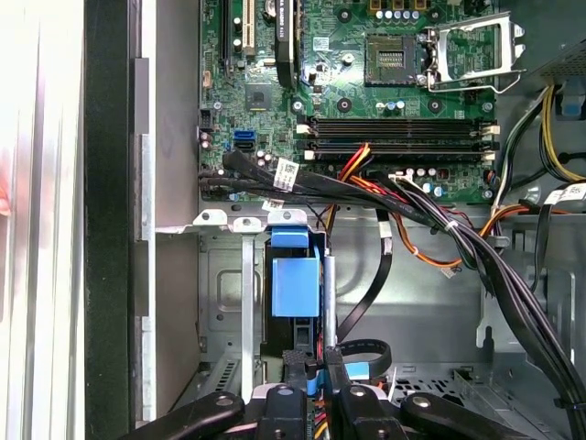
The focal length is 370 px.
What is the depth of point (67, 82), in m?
0.321
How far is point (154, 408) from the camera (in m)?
0.153
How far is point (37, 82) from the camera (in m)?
0.321
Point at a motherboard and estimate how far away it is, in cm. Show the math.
Pixel: (308, 80)
Endpoints: (200, 101), (493, 101)
Apparent size = 493 - 200 = 293 px
True size ≈ 24.3 cm
Depth = focal length · true size / apparent size = 370 · 24.3 / 293 = 30.7 cm
